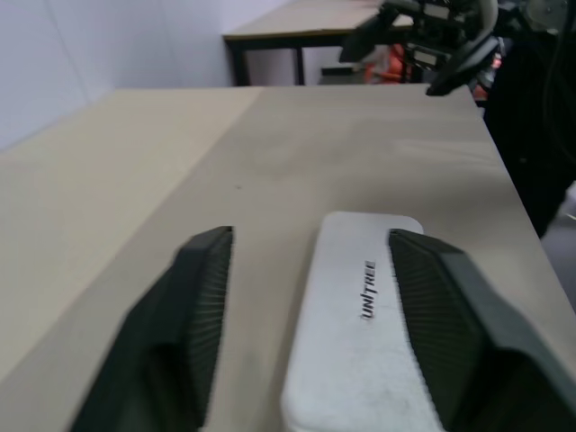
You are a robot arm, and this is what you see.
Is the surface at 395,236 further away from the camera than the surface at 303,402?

no

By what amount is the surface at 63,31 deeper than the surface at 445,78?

about 365 millimeters

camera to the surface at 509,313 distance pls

about 62 millimeters

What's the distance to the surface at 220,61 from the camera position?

about 1023 millimeters

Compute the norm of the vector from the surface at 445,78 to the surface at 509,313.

about 253 millimeters

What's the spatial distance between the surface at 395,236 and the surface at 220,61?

about 1055 millimeters

